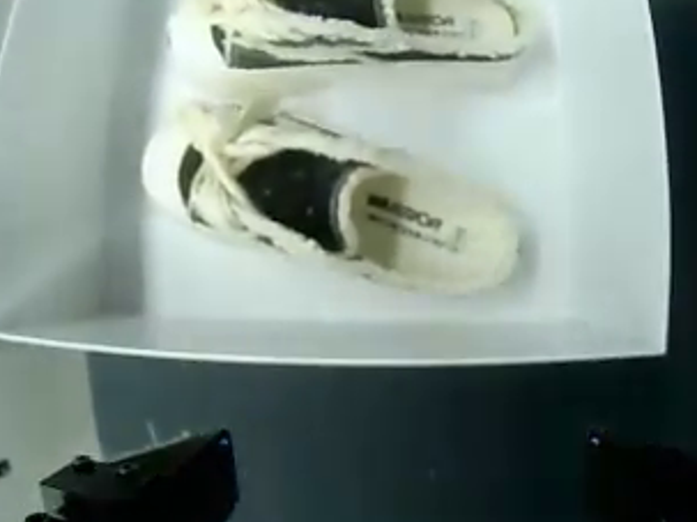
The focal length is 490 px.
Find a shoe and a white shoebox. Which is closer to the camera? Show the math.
Shoe: at (251, 175), depth ≈ 27.0 cm
White shoebox: at (83, 267), depth ≈ 31.2 cm
Compare the depths: 27.0 < 31.2
Closer: shoe
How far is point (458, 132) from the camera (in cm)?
34.0
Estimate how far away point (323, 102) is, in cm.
33.8
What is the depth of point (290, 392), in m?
0.345
